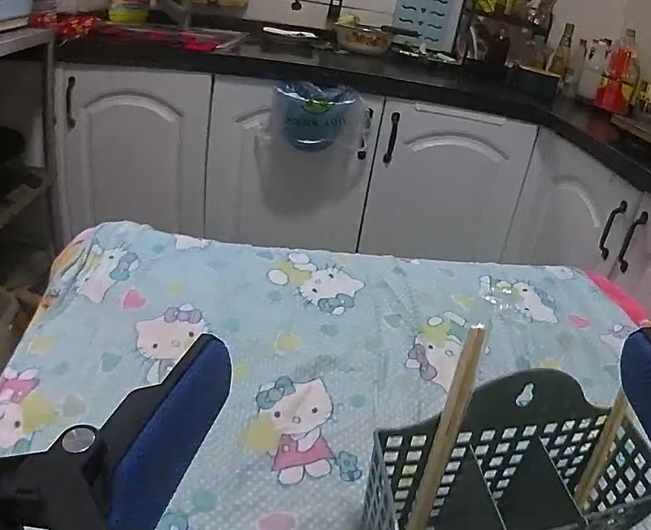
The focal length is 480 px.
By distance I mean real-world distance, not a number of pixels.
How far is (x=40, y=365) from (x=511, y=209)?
3.790 feet

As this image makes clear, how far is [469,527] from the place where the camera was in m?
0.259

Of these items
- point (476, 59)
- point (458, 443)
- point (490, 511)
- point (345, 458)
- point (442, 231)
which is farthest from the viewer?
point (476, 59)

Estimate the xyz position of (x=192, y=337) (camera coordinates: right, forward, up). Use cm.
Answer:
(-13.7, 47.5, -7.5)

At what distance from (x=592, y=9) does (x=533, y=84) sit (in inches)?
21.65

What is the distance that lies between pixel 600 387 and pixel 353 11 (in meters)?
1.399

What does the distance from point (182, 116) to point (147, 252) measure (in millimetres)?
610

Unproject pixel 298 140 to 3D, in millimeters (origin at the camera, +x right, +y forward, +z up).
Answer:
(-63, 1018, 265)

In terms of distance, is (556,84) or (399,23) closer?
(556,84)

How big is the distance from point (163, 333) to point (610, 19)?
5.917 ft

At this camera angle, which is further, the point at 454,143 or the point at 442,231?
the point at 442,231

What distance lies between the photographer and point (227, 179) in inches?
45.77

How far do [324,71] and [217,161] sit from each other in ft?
1.111

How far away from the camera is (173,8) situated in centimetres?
126.2

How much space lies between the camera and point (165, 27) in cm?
124.3

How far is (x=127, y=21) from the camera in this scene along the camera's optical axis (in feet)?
4.345

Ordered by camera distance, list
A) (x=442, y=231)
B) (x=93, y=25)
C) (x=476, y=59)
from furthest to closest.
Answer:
(x=476, y=59) > (x=442, y=231) > (x=93, y=25)

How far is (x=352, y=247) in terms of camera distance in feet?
4.187

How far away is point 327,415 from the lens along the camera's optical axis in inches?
16.21

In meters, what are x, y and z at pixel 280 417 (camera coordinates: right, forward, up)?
(-0.043, 0.404, -0.132)

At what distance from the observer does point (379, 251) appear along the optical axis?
4.216ft

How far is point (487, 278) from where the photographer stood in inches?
25.38
